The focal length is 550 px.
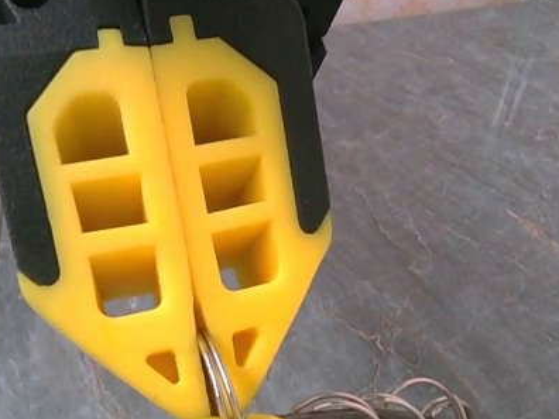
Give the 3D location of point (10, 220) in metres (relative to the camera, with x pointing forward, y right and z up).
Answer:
(0.079, -0.040, -0.002)

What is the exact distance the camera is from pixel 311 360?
1.092 feet

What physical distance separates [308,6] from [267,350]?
80mm

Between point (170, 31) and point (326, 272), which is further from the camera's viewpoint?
point (326, 272)

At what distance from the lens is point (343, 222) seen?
16.79 inches

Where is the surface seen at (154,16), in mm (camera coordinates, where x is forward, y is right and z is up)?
(86, -20, 30)

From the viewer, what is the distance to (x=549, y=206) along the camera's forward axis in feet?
1.453

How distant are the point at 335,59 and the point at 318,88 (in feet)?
0.216

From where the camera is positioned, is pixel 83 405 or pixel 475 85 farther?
pixel 475 85

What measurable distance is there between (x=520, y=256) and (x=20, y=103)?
387 millimetres

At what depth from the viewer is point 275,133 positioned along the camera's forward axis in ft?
0.304

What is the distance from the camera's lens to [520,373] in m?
0.330

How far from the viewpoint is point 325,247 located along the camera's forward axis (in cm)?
9.6

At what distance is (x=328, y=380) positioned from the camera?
32.3 centimetres

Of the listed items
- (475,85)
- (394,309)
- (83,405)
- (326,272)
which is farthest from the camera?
(475,85)

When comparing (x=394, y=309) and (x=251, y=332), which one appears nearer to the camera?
(x=251, y=332)

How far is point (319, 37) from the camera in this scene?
0.462ft

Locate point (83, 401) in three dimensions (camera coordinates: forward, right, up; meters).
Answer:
(0.308, -0.114, -0.112)

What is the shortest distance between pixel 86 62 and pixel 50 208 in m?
0.023

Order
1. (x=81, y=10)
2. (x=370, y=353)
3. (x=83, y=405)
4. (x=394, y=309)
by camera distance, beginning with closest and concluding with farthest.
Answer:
(x=81, y=10)
(x=83, y=405)
(x=370, y=353)
(x=394, y=309)

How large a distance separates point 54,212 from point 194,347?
0.101 feet

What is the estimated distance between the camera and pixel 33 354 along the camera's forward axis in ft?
1.087

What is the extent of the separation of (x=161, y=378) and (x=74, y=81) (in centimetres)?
4.9
